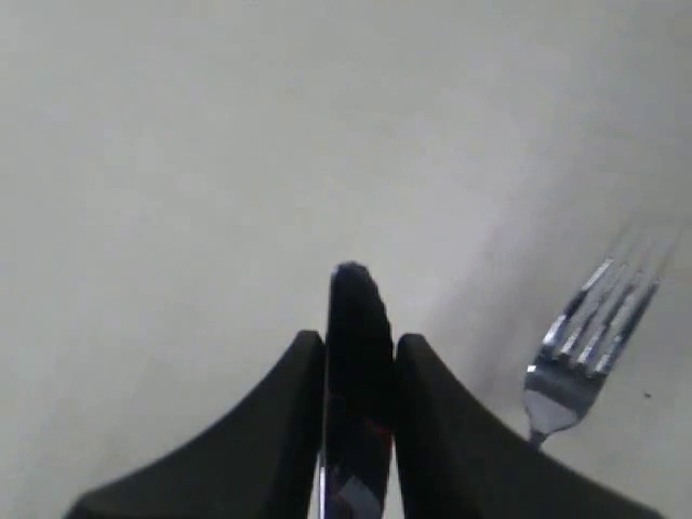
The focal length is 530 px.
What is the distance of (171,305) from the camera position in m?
0.266

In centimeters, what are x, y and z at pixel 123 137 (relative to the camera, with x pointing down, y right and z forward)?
(-5.5, -11.9, 28.9)

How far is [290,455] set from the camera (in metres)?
0.070

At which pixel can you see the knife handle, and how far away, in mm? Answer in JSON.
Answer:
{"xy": [357, 358], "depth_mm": 102}

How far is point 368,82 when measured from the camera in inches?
9.77

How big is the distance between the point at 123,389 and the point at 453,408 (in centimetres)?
22.9

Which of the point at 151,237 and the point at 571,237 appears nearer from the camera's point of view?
the point at 571,237

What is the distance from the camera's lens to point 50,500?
0.899 ft

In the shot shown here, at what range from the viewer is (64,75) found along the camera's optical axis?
0.308 m

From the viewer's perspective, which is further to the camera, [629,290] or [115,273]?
[115,273]

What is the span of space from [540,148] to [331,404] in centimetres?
17.1

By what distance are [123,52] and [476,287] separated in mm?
228

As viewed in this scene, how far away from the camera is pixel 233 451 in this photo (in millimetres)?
69

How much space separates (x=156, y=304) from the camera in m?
0.269

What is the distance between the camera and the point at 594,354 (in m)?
0.204

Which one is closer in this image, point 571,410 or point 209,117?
point 571,410

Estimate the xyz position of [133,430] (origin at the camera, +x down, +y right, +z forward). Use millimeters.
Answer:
(94, -104, 264)

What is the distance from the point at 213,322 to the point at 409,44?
0.523 feet
